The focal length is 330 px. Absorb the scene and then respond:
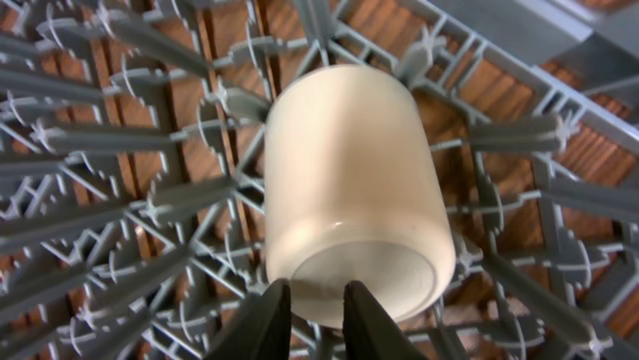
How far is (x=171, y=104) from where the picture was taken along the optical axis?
8.35 inches

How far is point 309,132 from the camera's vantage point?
116 mm

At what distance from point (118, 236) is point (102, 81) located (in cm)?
10.1

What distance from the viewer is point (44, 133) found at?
0.402 ft

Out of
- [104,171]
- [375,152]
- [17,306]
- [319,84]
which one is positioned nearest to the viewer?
[375,152]

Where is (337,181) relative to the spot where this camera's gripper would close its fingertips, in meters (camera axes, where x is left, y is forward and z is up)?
(-0.007, 0.005, 0.034)

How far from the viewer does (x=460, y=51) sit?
17.7cm

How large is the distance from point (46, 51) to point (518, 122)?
0.274 m

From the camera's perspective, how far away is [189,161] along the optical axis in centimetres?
21.3

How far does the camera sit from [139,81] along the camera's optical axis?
18.8 cm

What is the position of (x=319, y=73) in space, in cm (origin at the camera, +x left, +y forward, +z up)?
(-0.1, 13.1, 4.3)

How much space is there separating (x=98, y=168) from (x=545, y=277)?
28.0cm

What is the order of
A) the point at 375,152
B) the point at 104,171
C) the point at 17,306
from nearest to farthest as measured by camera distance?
the point at 375,152
the point at 17,306
the point at 104,171

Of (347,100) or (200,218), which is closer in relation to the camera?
(347,100)

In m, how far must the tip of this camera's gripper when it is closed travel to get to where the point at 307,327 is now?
0.124

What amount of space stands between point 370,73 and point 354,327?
0.315ft

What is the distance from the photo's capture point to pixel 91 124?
14.6 cm

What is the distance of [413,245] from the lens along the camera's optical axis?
9.3 cm

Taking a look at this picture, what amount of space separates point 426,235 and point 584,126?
16.4 centimetres

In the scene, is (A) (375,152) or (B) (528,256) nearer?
(A) (375,152)

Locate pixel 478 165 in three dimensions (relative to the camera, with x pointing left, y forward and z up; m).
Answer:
(-0.091, 0.182, 0.007)

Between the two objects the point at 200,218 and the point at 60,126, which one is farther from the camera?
the point at 200,218

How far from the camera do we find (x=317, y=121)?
11.7cm

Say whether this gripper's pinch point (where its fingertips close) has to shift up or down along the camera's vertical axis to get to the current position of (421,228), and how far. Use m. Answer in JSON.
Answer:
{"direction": "up", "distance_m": 0.020}

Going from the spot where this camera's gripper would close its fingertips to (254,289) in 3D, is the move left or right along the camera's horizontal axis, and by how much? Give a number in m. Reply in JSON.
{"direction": "left", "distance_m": 0.038}

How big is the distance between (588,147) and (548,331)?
0.371 ft

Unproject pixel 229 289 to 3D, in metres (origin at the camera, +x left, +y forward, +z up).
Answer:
(0.058, 0.215, -0.073)
